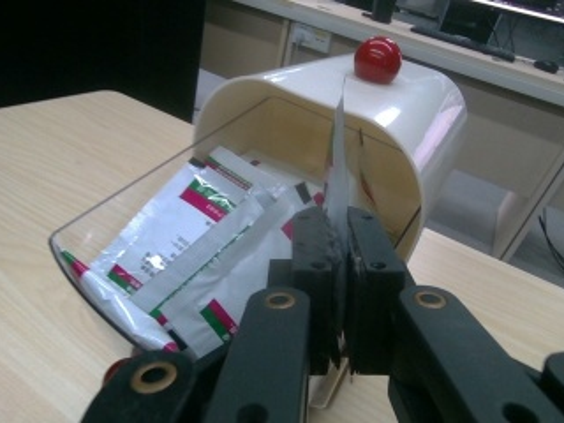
Looking at this photo, what's the depth of the spot at pixel (97, 18)? Round it.
Answer: 115 centimeters.
Tell me how far into the scene the box seen at (399, 97) sits, measured from the camera. Round it.
Answer: 19 centimeters.
whats closer to the camera the spot at pixel (527, 83) or the spot at pixel (319, 360)
Answer: The spot at pixel (319, 360).
I want to know how far the spot at pixel (69, 44) is from the camera. Round it.
Answer: 111 centimeters.
In this picture, how far from the camera is the spot at pixel (420, 126)? Round it.
Answer: 18 centimeters.
